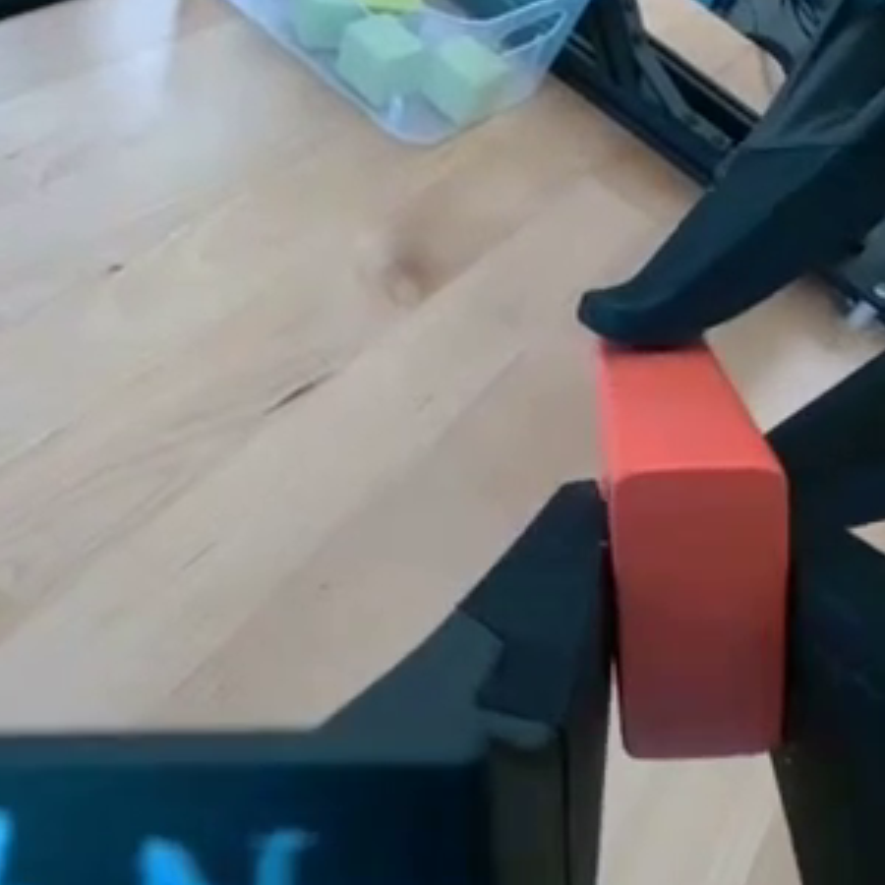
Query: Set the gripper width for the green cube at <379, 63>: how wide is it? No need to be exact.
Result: 0.04 metres
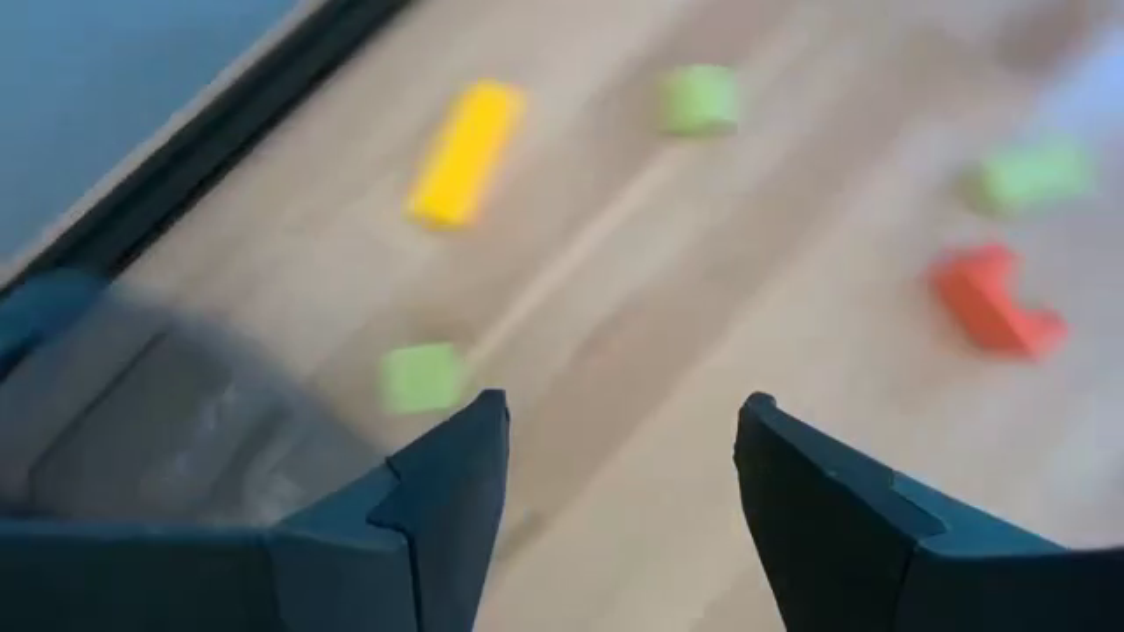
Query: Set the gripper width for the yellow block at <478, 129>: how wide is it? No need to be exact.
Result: 0.03 metres
